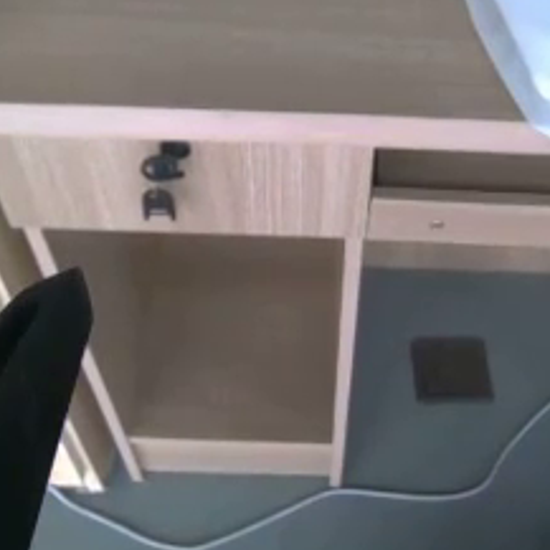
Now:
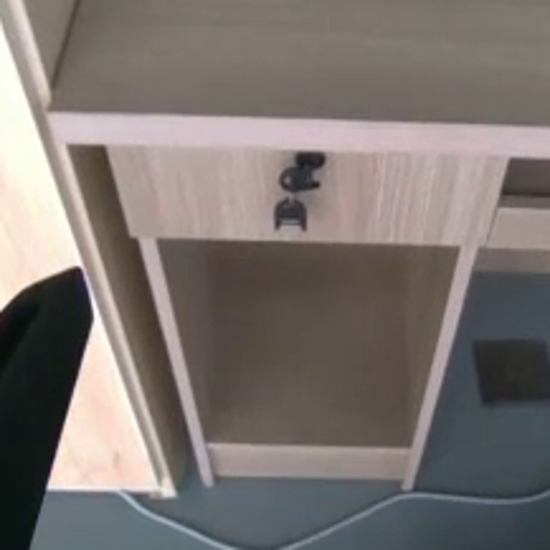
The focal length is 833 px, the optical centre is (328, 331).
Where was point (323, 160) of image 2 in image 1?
[187, 150]
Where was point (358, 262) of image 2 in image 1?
[290, 258]
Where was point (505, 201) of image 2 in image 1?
[380, 192]
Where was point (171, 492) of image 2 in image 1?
[97, 487]
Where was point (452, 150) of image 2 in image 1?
[315, 141]
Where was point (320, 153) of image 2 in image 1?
[184, 143]
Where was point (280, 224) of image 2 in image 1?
[148, 213]
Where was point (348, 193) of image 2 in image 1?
[219, 184]
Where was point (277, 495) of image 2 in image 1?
[204, 490]
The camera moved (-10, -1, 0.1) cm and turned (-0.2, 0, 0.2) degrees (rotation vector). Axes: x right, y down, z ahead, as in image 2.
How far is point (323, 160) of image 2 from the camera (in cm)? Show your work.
Match in image 1: (187, 150)
Lens distortion: small
Corrected for the turn = (187, 150) rotated by (0.2, 0, -0.2) degrees = (186, 147)
Parallax in x = 186 - 323 = -137 px
Pixels from centre = 186 - 328 = -142 px
Depth = (focal length · move right - pixels from centre · move ahead) / parallax = (833 · (-10) - (-142) · 0.1) / (-137) = (-8330 - (-14.2)) / (-137) = -8315.8 / (-137) = 60.7 cm
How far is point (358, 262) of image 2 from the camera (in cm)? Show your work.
Match in image 1: (290, 258)
Lens distortion: small
Corrected for the turn = (290, 258) rotated by (0.2, 0, -0.2) degrees = (290, 255)
Parallax in x = 290 - 358 = -68 px
Pixels from centre = 290 - 328 = -38 px
Depth = (focal length · move right - pixels from centre · move ahead) / parallax = (833 · (-10) - (-38) · 0.1) / (-68) = (-8330 - (-3.8)) / (-68) = -8326.2 / (-68) = 122.4 cm
